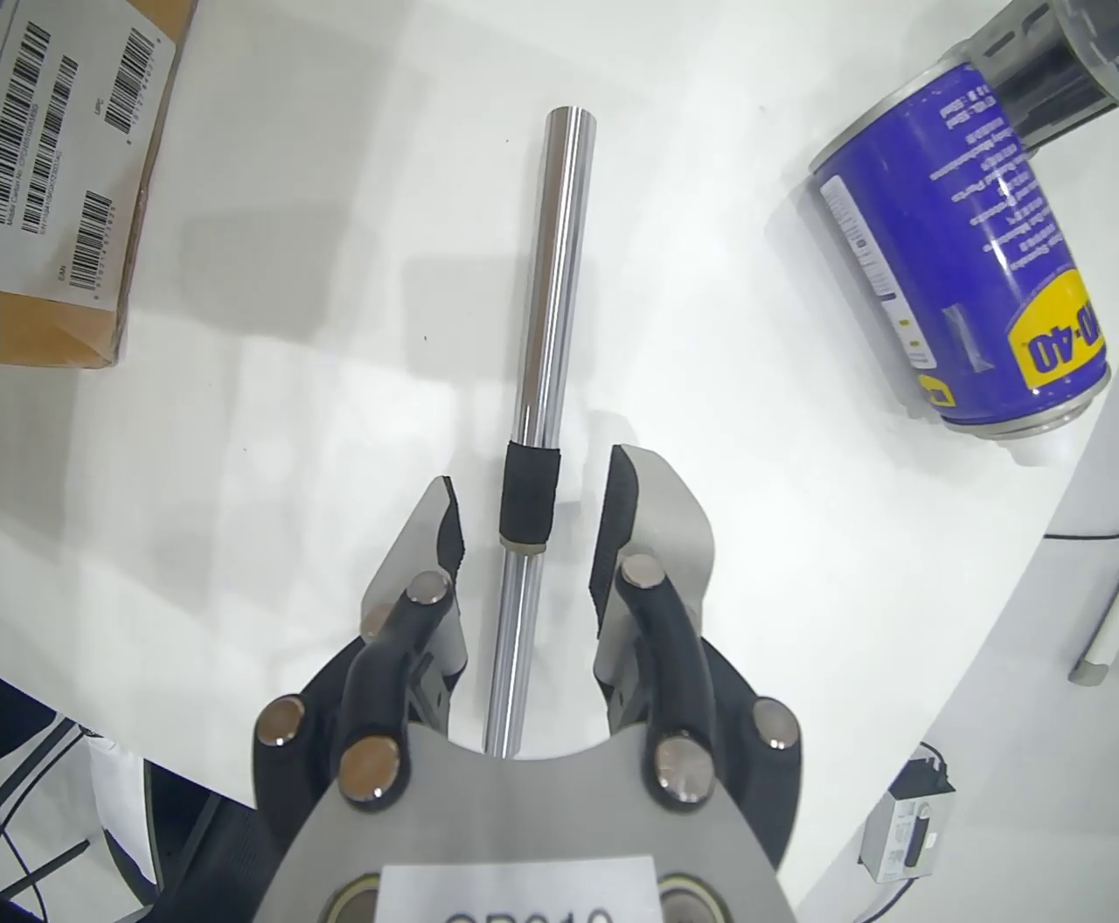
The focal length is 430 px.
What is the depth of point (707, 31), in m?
0.126
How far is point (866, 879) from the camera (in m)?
0.810
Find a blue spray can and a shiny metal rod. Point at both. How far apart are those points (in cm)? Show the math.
Blue spray can: at (962, 262), depth ≈ 9.8 cm
Shiny metal rod: at (551, 288), depth ≈ 13.5 cm
Difference in the image plane ≈ 10.5 cm
Depth difference = 13.5 - 9.8 = 3.7 cm
Total distance = √(difference in the image plane² + depth difference²) = √(10.5² + 3.7²) = 11.1 cm
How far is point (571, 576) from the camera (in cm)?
16.5
